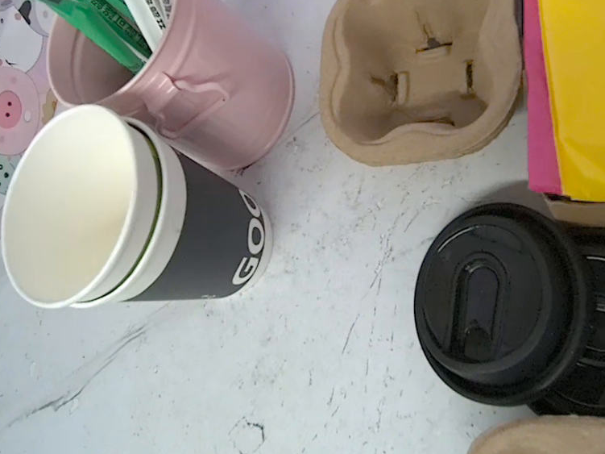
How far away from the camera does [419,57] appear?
1.007 ft

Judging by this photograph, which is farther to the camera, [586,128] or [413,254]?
[413,254]

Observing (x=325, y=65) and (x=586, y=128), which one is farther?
(x=325, y=65)

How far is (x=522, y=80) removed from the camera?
0.782 ft

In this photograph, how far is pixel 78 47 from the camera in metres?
0.328

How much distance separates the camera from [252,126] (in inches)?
13.43

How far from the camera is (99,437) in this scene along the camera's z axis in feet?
1.296

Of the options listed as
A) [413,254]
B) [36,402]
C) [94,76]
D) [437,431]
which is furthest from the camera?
[36,402]

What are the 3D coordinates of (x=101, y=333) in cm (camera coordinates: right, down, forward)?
(-14.2, 6.9, 41.4)

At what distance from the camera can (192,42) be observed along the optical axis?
0.920 feet

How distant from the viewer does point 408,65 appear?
12.21 inches

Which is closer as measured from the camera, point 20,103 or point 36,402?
point 36,402

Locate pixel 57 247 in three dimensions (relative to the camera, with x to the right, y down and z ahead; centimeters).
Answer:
(-12.2, 0.8, 29.0)

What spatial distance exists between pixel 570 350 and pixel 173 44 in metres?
0.227

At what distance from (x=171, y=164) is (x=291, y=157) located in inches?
4.35

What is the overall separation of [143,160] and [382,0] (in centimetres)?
15.2

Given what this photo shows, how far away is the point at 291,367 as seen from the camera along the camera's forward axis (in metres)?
0.330

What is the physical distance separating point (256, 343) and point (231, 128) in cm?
12.4

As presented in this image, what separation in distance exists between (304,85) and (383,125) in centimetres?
8.3

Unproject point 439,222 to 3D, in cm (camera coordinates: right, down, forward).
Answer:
(7.8, -0.3, 29.8)

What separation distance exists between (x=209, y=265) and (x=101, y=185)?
7.1cm

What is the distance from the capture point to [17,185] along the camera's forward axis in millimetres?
285

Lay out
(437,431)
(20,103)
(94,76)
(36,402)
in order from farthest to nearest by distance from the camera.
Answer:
(20,103) > (36,402) > (94,76) > (437,431)
